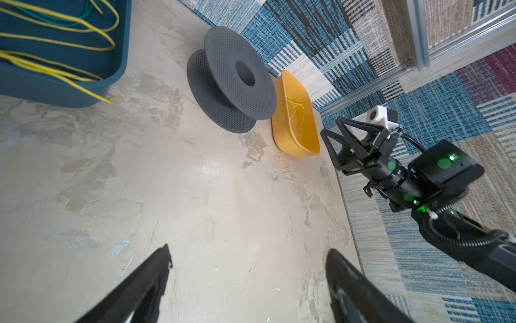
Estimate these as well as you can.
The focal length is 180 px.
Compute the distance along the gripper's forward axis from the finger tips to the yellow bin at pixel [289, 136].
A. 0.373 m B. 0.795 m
A
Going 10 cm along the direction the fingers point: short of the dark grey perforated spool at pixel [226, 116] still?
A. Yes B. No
A
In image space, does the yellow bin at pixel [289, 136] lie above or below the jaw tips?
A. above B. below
A
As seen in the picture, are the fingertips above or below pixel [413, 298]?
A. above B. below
A
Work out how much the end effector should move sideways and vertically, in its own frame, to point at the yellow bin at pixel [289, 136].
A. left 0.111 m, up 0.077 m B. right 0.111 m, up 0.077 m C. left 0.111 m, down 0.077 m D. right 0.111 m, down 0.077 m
D
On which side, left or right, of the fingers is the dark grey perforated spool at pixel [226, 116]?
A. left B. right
A
